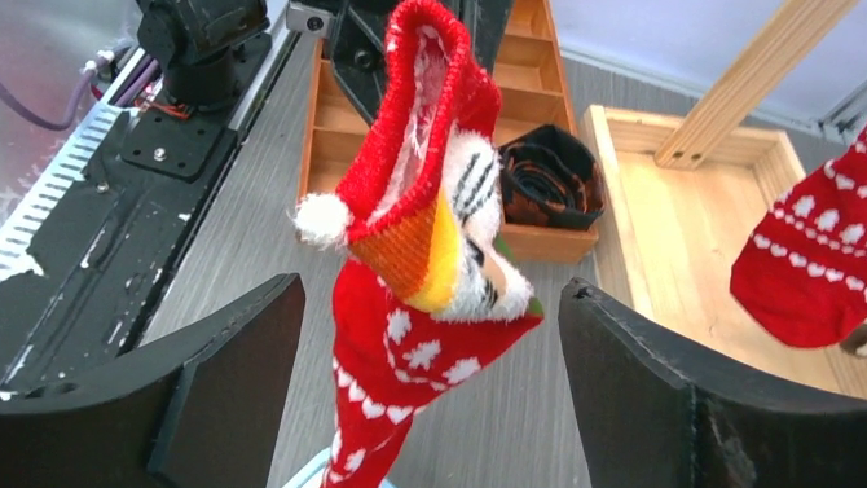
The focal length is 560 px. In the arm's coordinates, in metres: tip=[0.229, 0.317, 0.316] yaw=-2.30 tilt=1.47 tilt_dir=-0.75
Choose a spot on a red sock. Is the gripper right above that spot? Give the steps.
Red sock: at (865, 220)
Spot straight below the gripper: (425, 289)
Error right in the image ≈ 0.267 m
Error up in the image ≈ 0.106 m
Image right, in the arm's axes = (cos(yaw), sin(yaw)) = (cos(-2.30), sin(-2.30)) = (-0.666, -0.746)
Image up, in the arm's axes = (-sin(yaw), cos(yaw)) = (0.746, -0.666)
Move = error right × image right + error up × image up = 0.267 × (-0.666, -0.746) + 0.106 × (0.746, -0.666) = (-0.099, -0.270) m
Goal = tip + move = (0.229, 0.317) + (-0.099, -0.270) = (0.130, 0.047) m
Length of the move = √((-0.099)² + (-0.270)²) = 0.288 m
Lined up (within 0.02 m)? 0.288 ≥ 0.02, so no
